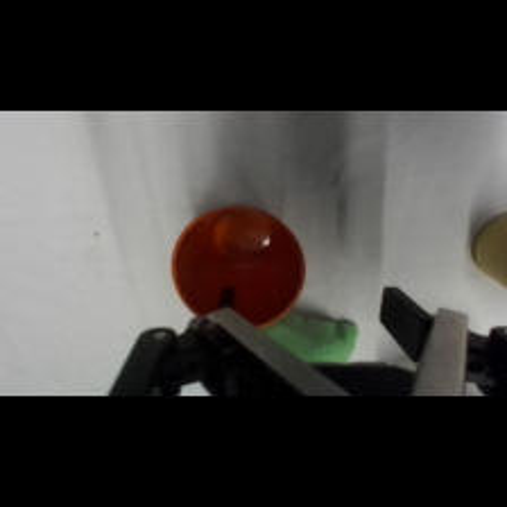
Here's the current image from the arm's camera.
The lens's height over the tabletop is 0.233m.
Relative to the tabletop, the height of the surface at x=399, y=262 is 0.000m.
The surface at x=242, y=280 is 0.023m above the tabletop.
